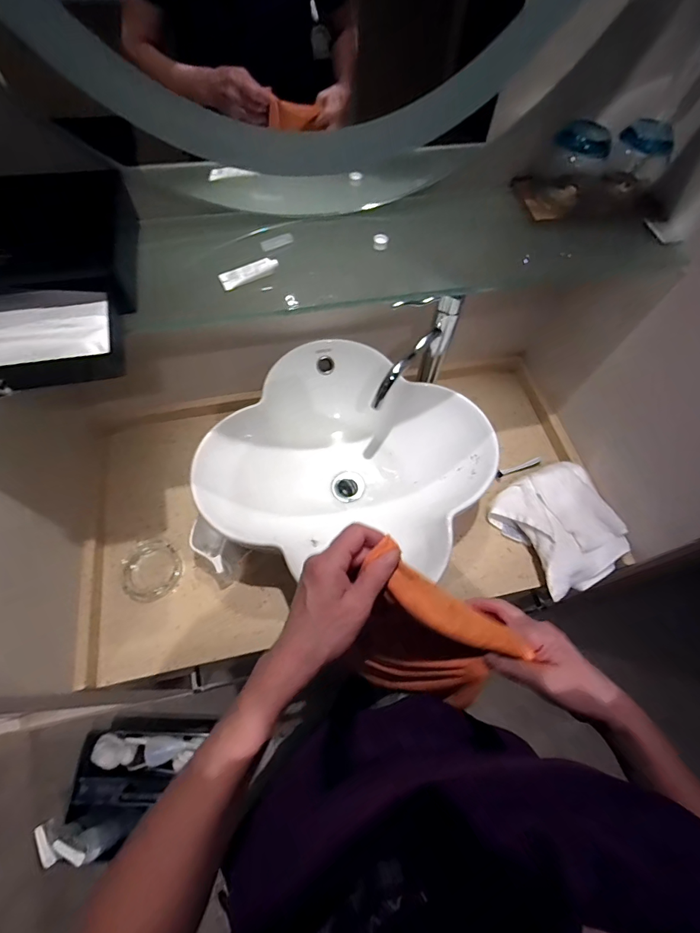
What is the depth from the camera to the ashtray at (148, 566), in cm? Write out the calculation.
Edges: (151, 539), (151, 602)
True size across the view ≈ 11.4 cm
Size in the image = 602 - 539 = 63 px
Focal length ≈ 410 px
Depth = focal length × true size / size in the image = 410 × 11.4 / 63 = 74.2 cm
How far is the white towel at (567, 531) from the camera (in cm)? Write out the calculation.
Edges: (523, 477), (601, 581)
True size across the view ≈ 25.3 cm
Size in the image = √((601 - 523)² + (581 - 477)²) = 130 px
Depth = focal length × true size / size in the image = 410 × 25.3 / 130 = 79.8 cm
